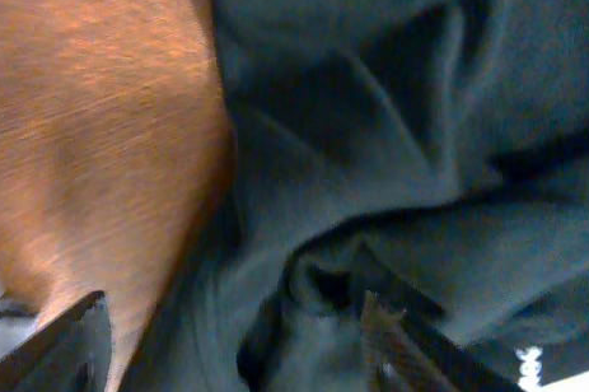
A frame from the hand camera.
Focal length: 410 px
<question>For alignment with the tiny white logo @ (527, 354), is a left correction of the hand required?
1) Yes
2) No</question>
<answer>2) No</answer>
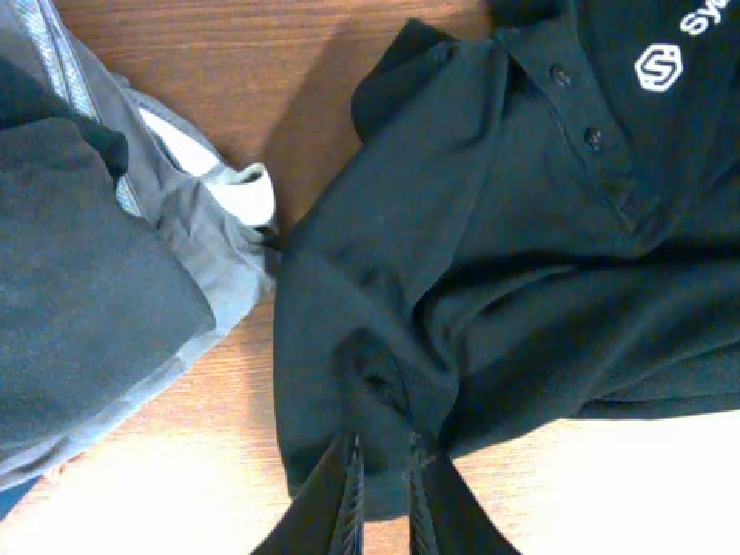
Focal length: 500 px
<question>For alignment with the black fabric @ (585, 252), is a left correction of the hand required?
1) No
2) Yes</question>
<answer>1) No</answer>
